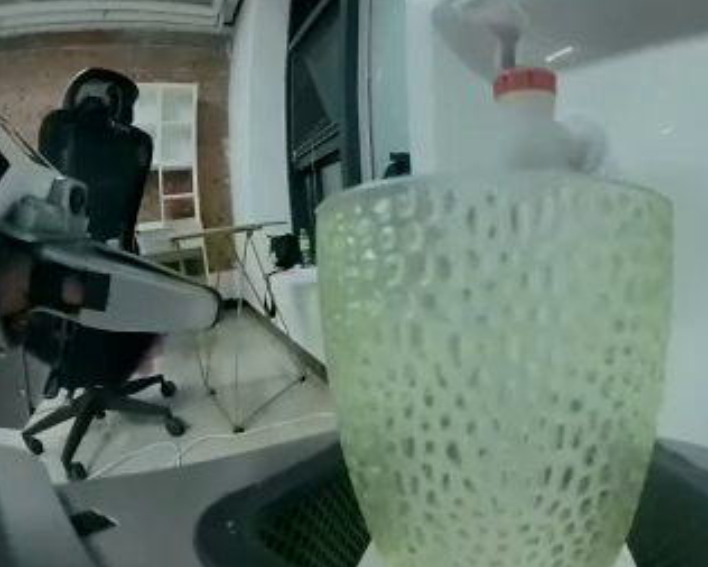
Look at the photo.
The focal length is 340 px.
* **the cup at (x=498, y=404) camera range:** 5 centimetres
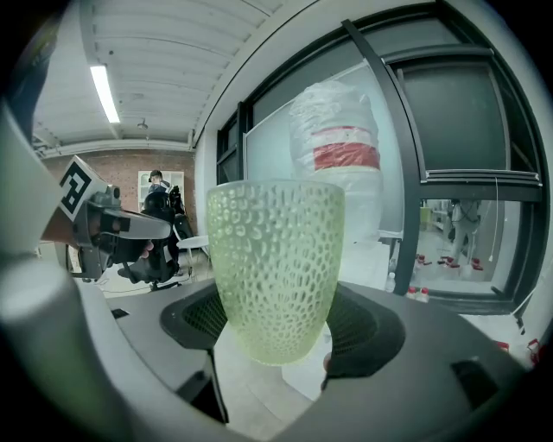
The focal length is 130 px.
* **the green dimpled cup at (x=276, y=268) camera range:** 5 centimetres
